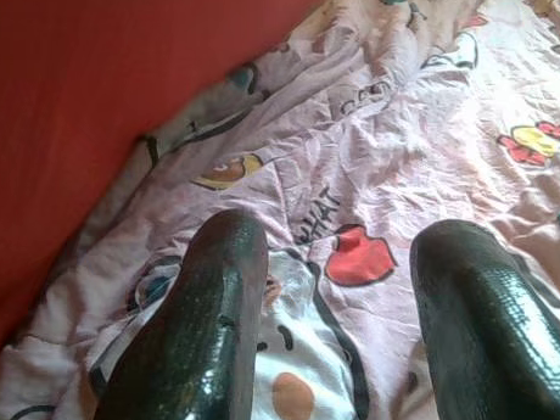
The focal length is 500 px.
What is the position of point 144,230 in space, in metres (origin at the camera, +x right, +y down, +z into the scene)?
(-0.116, 0.018, 0.429)

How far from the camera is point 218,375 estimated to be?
0.200ft

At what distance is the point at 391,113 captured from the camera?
0.518 meters

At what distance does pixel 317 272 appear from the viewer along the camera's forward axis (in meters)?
0.378

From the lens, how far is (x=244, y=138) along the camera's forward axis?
0.535 metres

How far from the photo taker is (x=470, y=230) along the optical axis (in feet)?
0.298

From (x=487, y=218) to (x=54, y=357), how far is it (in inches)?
14.65

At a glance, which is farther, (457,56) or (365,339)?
(457,56)

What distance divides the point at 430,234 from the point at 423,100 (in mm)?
495

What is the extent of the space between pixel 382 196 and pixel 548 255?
15.2cm

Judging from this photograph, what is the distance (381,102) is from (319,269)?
0.815 feet

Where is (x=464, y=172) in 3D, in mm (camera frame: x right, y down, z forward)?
(188, -38, 493)

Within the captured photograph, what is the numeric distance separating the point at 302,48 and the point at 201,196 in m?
0.329

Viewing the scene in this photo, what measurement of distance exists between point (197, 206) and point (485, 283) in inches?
14.78

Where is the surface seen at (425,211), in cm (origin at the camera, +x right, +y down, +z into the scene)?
(13.4, 0.1, 44.5)

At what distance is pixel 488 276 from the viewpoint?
7.1cm

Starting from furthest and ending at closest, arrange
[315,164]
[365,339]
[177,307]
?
[315,164] > [365,339] > [177,307]

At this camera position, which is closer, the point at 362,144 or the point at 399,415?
the point at 399,415

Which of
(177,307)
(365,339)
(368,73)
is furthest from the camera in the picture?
(368,73)

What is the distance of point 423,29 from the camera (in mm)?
759

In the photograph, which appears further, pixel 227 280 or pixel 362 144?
pixel 362 144

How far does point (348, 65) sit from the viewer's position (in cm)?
64.6

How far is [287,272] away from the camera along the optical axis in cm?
37.2
